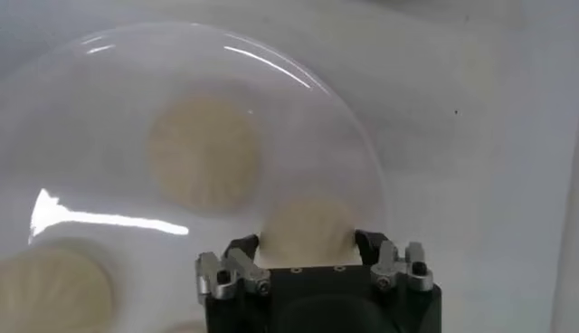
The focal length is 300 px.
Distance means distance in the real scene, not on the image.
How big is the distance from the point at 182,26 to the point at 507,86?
0.32 metres

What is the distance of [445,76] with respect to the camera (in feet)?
0.95

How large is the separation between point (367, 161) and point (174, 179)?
0.16 meters

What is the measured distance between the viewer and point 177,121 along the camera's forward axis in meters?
0.23

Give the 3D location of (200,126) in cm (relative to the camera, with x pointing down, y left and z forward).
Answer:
(-3.5, 7.1, 23.0)

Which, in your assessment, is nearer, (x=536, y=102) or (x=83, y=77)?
(x=83, y=77)

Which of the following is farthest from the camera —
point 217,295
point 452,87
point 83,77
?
point 452,87

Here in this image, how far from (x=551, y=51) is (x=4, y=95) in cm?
49.4

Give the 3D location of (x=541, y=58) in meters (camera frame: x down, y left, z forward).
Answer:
(-0.122, -0.268, 0.316)

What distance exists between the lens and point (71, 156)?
21.1 centimetres

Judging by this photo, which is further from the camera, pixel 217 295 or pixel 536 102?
pixel 536 102

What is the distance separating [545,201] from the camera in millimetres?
319

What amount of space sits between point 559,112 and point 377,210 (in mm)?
244

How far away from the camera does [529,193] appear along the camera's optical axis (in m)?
0.31

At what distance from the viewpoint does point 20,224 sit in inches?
8.09

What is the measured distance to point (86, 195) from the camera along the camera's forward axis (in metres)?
0.22

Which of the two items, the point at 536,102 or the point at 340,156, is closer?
the point at 340,156

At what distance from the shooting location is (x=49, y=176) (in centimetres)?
20.8

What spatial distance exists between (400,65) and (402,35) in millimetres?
28

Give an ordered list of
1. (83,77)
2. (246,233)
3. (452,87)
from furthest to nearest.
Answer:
(452,87)
(246,233)
(83,77)

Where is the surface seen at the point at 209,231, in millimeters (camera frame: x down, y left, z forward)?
(47, 66, 238)

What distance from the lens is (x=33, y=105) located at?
0.20 metres

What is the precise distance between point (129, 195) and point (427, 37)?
0.981 feet
